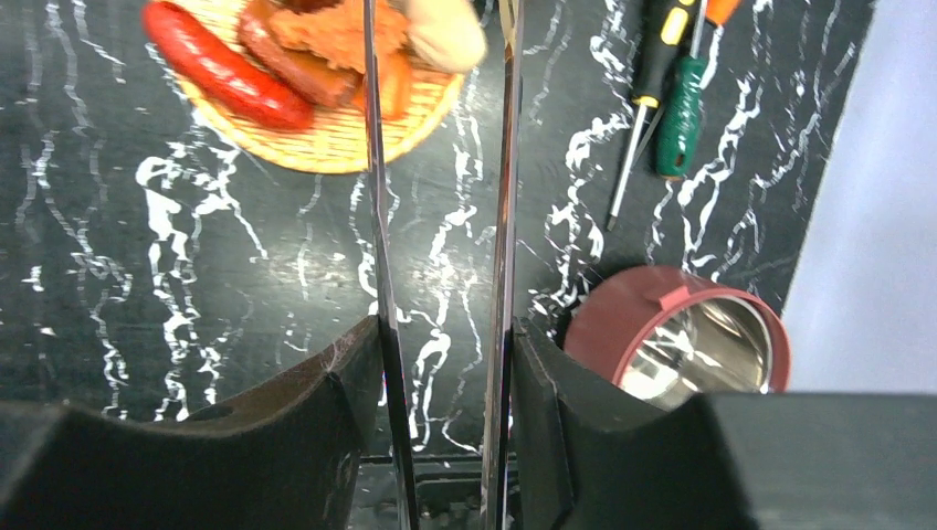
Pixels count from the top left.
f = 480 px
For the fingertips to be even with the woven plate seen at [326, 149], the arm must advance 170 millimetres.
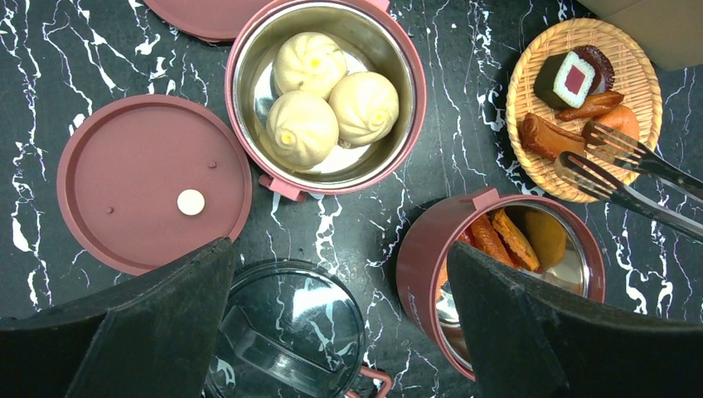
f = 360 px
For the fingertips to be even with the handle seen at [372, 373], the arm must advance 9 millimetres.
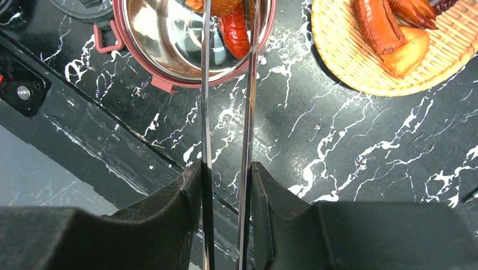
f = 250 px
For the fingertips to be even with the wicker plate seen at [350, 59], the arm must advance 159 millimetres.
